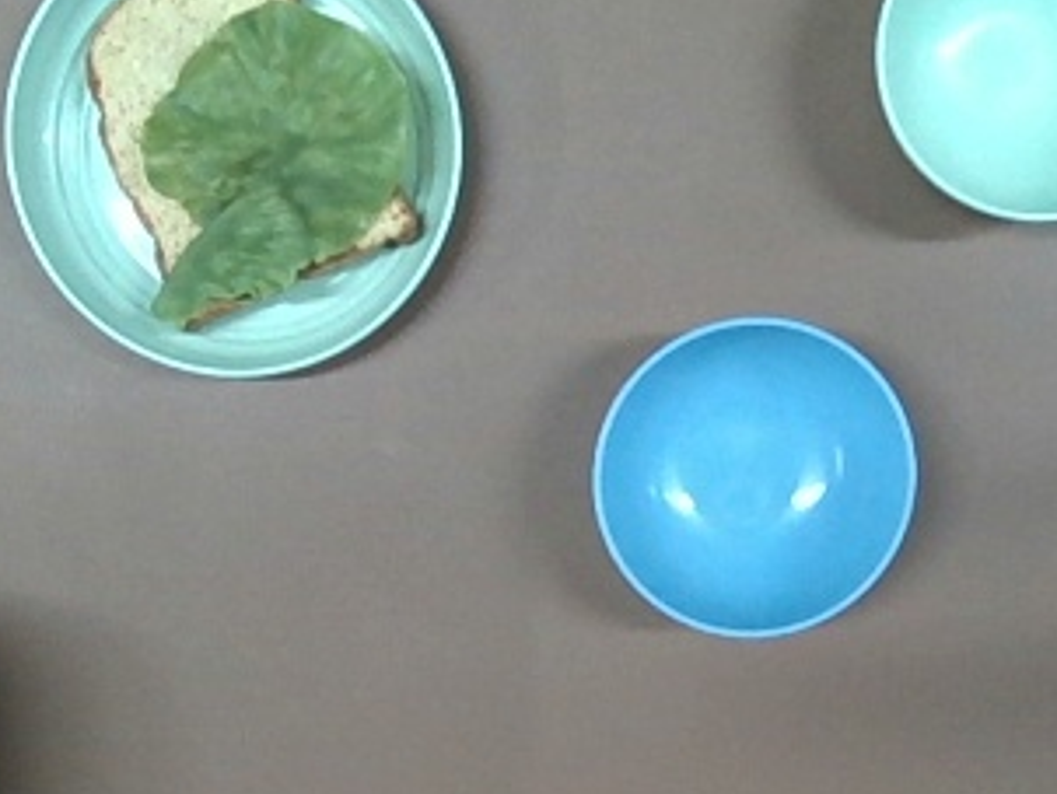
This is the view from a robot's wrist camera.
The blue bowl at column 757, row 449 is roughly 13.8 cm across.
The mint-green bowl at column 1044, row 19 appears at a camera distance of 57.9 cm.
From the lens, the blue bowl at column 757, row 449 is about 61.8 cm away.
